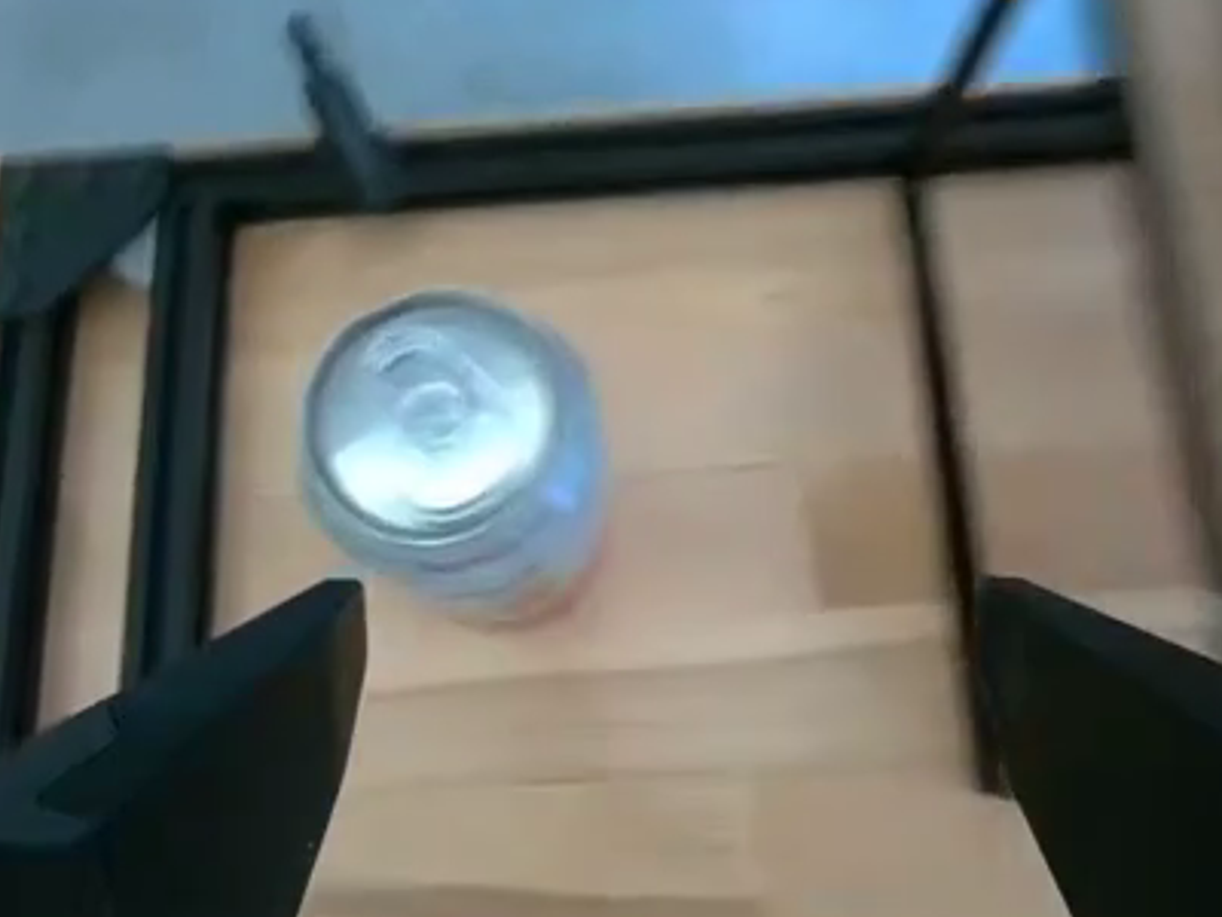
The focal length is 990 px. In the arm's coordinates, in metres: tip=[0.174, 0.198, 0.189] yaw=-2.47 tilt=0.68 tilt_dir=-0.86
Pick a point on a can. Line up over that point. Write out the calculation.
Can: at (453, 453)
Going straight down, the gripper lands at: (622, 724)
Error right in the picture ~ -0.036 m
Error up in the picture ~ 0.046 m
Picture right, in the arm's axes = (cos(yaw), sin(yaw)) = (cos(-2.47), sin(-2.47)) = (-0.783, -0.622)
Picture up, in the arm's axes = (-sin(yaw), cos(yaw)) = (0.622, -0.783)
Move = error right * picture right + error up * picture up = -0.036 * (-0.783, -0.622) + 0.046 * (0.622, -0.783) = (0.057, -0.014) m
New position = tip + move = (0.174, 0.198) + (0.057, -0.014) = (0.231, 0.184) m
Distance to move = sqrt(0.057**2 + (-0.014)**2) = 0.059 m
Lined up to begin with (within 0.02 m)? 0.059 >= 0.02, so no
